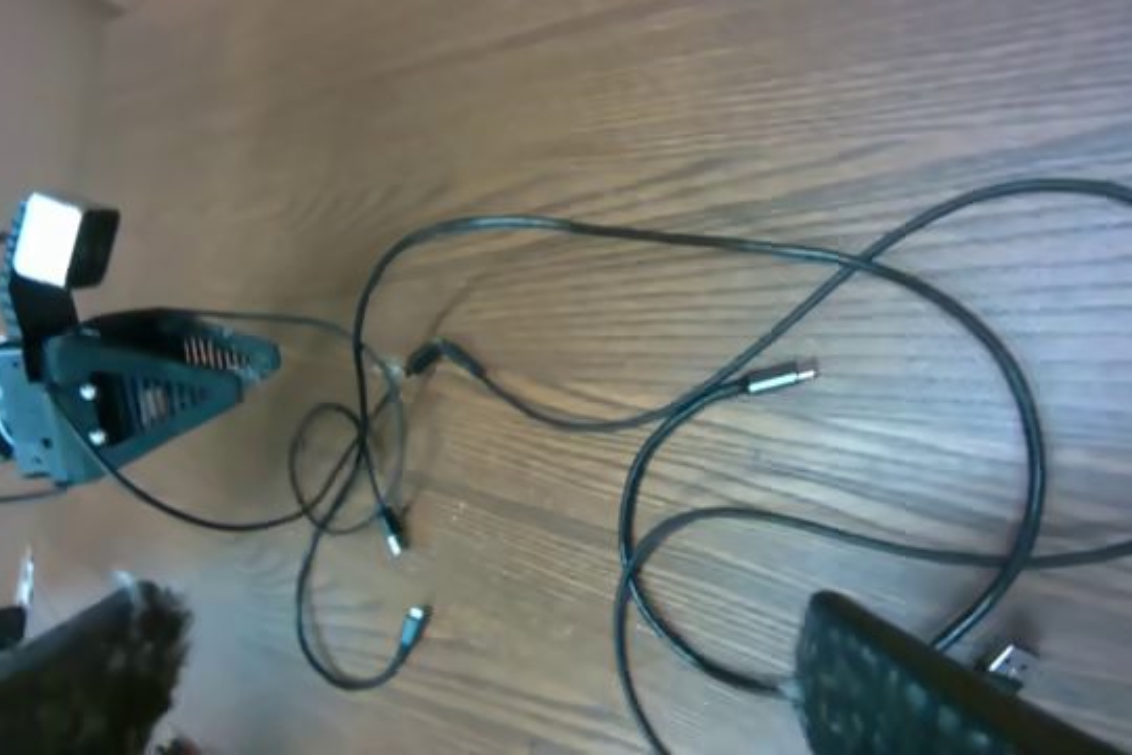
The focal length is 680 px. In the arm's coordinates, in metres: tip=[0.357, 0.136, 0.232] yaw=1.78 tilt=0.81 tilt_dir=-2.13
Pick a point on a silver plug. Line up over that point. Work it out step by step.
Silver plug: pixel (414, 617)
Going straight down, the gripper lands at: (845, 505)
Gap right in the image ≈ -0.254 m
Gap up in the image ≈ -0.086 m
Image right, in the arm's axes = (cos(yaw), sin(yaw)) = (cos(1.78), sin(1.78)) = (-0.208, 0.978)
Image up, in the arm's axes = (-sin(yaw), cos(yaw)) = (-0.978, -0.208)
Move = gap right × image right + gap up × image up = -0.254 × (-0.208, 0.978) + (-0.086) × (-0.978, -0.208) = (0.137, -0.231) m
Goal = tip + move = (0.357, 0.136) + (0.137, -0.231) = (0.494, -0.095) m
Distance to move = √(0.137² + (-0.231)²) = 0.269 m
Lined up already (within 0.02 m)? 0.269 ≥ 0.02, so no
